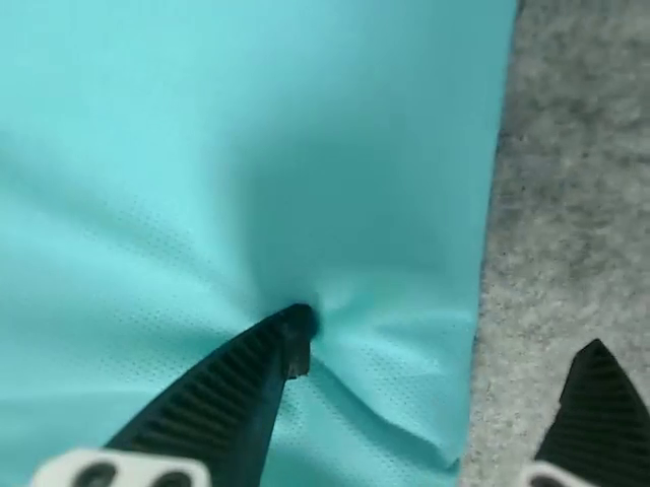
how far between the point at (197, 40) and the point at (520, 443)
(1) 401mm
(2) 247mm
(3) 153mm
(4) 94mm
3
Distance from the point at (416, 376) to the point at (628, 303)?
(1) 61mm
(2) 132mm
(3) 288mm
1
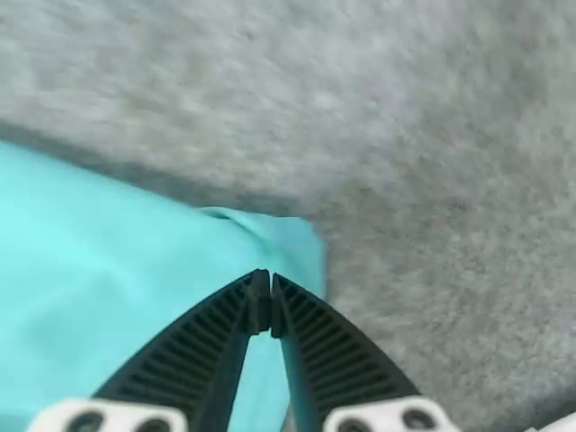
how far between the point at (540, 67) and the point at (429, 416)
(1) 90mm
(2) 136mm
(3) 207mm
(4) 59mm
2
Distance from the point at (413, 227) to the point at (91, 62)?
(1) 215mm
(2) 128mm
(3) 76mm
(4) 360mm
2
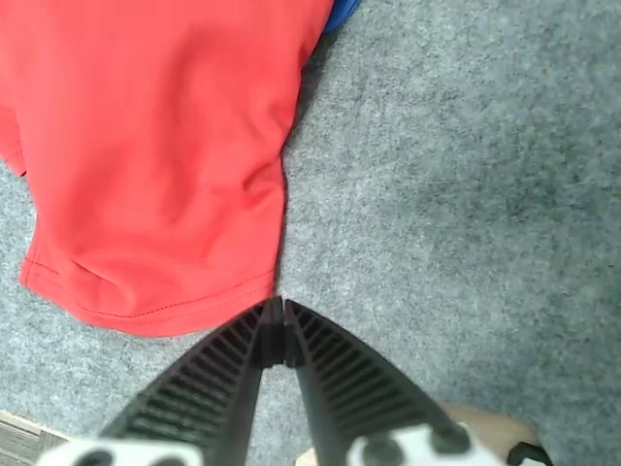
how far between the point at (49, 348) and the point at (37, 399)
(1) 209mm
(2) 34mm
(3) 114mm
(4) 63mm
2
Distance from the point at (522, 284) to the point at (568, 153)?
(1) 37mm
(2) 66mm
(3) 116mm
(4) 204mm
2
